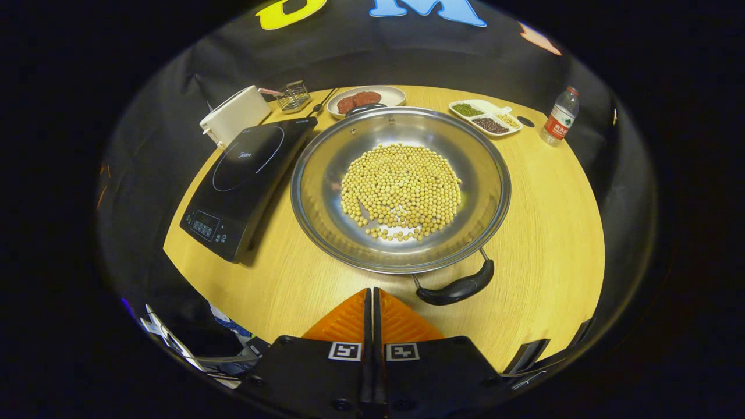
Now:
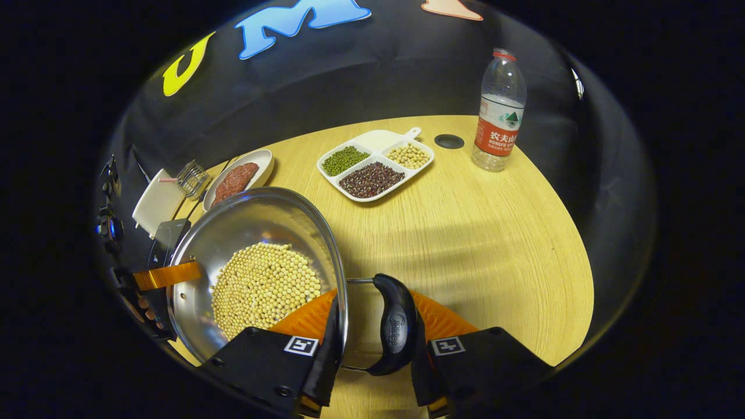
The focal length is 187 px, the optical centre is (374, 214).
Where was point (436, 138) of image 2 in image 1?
[518, 117]
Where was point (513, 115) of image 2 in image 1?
[569, 120]
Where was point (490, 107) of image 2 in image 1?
[558, 112]
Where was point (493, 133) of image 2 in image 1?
[556, 125]
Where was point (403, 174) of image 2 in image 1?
[507, 129]
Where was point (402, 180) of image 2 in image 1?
[510, 132]
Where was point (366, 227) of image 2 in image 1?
hidden
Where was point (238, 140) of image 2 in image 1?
[345, 76]
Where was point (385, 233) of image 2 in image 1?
[504, 155]
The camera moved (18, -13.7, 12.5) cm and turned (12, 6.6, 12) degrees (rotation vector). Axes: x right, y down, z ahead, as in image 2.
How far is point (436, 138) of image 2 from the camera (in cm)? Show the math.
In image 1: (518, 117)
Lens distortion: too large to triangulate
Estimated depth: about 32.8 cm
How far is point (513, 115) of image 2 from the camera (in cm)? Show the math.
In image 1: (569, 120)
Lens distortion: too large to triangulate
Estimated depth: about 15.5 cm
